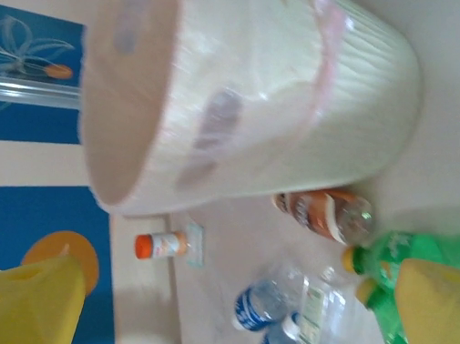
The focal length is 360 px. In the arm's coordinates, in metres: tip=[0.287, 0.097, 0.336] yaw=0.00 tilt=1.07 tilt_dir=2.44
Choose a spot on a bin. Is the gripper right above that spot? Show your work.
Bin: pixel (255, 84)
Going straight down, the gripper lands: right of the image
Error right in the image ~ -0.104 m
Error up in the image ~ 0.094 m
Image right, in the arm's axes = (cos(yaw), sin(yaw)) = (cos(0.00), sin(0.00)) = (1.000, 0.000)
Image up, in the arm's axes = (-sin(yaw), cos(yaw)) = (0.000, 1.000)
Move = error right * image right + error up * image up = -0.104 * (1.000, 0.000) + 0.094 * (0.000, 1.000) = (-0.104, 0.094) m
Goal = tip + move = (0.287, 0.097) + (-0.104, 0.094) = (0.183, 0.191) m
Distance to move = sqrt((-0.104)**2 + 0.094**2) = 0.140 m
Lined up (within 0.02 m)? 0.140 >= 0.02, so no
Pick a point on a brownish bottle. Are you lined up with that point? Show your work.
Brownish bottle: pixel (323, 213)
Going straight down, the gripper lands: right of the image
Error right in the image ~ -0.204 m
Error up in the image ~ 0.001 m
Image right, in the arm's axes = (cos(yaw), sin(yaw)) = (cos(0.00), sin(0.00)) = (1.000, 0.000)
Image up, in the arm's axes = (-sin(yaw), cos(yaw)) = (0.000, 1.000)
Move = error right * image right + error up * image up = -0.204 * (1.000, 0.000) + 0.001 * (0.000, 1.000) = (-0.204, 0.001) m
Goal = tip + move = (0.287, 0.097) + (-0.204, 0.001) = (0.083, 0.098) m
Distance to move = sqrt((-0.204)**2 + 0.001**2) = 0.204 m
Lined up (within 0.02 m)? 0.204 >= 0.02, so no
